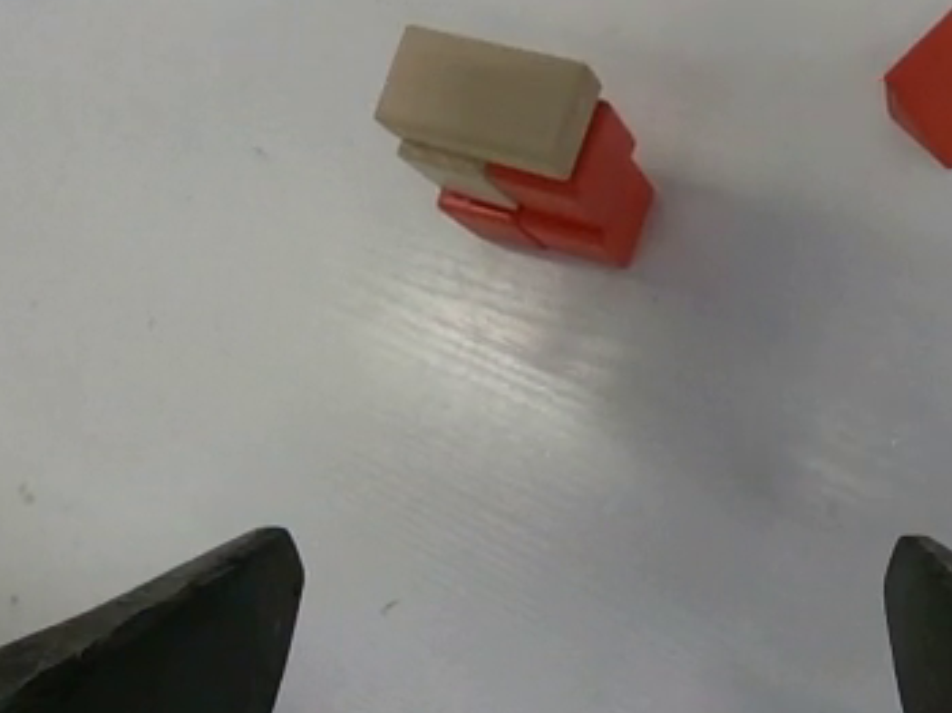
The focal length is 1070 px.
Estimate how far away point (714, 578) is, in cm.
32.9
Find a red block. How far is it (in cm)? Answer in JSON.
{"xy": [950, 96], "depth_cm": 31.7}
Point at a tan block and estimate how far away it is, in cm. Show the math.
Pixel: (461, 96)
Edges: (475, 158), (500, 46)
Apparent span = sqrt((500 - 475)^2 + (158 - 46)^2) = 115 px
Real span: about 3.1 cm
Distance = focal length * real span / apparent span = 1070 * 3.1 / 115 = 28.8 cm
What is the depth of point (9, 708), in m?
0.08
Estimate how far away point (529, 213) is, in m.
0.33
